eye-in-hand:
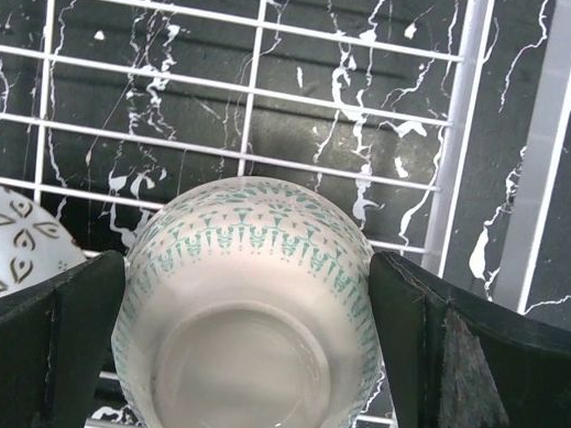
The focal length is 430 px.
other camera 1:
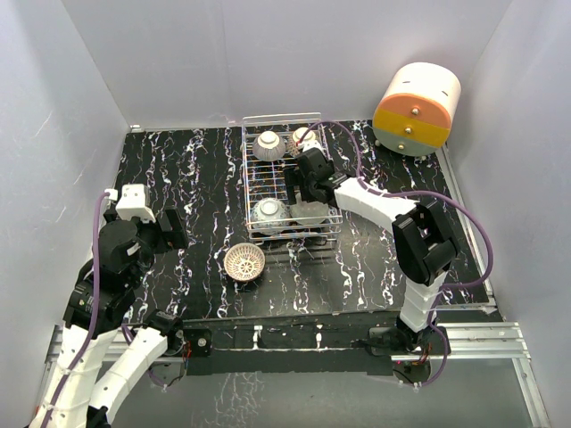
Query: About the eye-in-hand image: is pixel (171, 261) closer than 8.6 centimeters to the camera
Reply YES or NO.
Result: NO
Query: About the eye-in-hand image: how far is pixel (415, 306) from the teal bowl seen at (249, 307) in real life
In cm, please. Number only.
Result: 4.8
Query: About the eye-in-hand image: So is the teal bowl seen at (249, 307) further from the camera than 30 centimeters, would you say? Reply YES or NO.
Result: NO
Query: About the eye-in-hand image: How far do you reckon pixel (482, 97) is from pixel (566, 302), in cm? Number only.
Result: 12.0
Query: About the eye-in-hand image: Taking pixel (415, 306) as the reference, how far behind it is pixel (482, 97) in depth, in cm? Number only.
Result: 11.4
